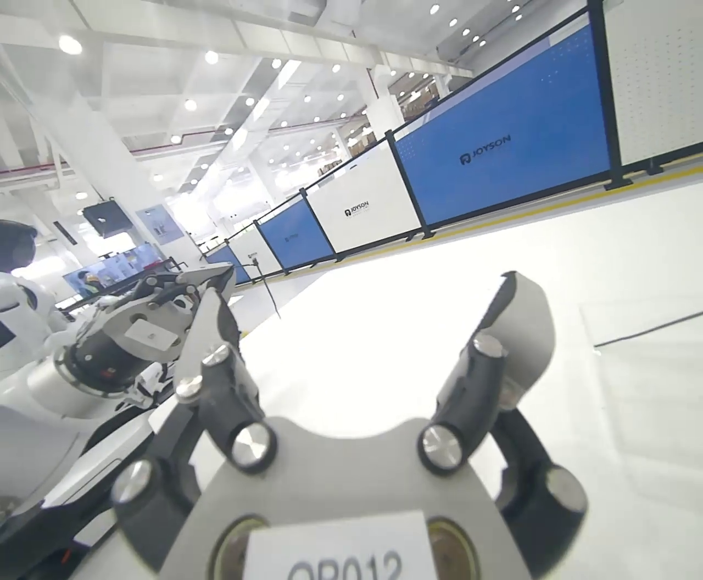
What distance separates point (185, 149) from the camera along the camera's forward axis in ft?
24.45

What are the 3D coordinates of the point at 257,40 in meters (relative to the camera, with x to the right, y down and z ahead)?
(-2.381, -5.710, 5.918)

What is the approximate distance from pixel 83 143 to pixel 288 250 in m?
4.15

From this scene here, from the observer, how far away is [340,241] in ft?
10.61

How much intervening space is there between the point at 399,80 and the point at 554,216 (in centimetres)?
1076.2

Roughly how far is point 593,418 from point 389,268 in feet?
1.47

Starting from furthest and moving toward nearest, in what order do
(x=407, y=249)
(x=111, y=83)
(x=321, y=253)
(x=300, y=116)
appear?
1. (x=300, y=116)
2. (x=111, y=83)
3. (x=321, y=253)
4. (x=407, y=249)

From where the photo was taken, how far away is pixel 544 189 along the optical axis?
6.506ft

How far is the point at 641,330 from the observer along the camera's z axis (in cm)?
20.4

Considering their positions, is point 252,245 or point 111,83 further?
point 111,83

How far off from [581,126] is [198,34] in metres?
7.16

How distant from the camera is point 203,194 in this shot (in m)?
7.60

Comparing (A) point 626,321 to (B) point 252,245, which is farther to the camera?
(B) point 252,245

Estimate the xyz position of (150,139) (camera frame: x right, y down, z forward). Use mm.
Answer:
(-5717, -3831, 6770)

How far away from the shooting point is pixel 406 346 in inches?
12.71

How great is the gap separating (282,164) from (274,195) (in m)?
1.15

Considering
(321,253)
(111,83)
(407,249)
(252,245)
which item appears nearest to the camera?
(407,249)

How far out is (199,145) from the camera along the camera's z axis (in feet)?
25.07

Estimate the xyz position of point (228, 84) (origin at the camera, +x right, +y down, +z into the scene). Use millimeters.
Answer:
(-3427, -5185, 6577)

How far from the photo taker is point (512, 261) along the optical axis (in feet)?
1.24

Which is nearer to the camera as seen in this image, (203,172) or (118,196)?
(118,196)

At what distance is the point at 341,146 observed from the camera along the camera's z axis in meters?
9.30

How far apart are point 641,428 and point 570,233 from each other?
30.9 centimetres
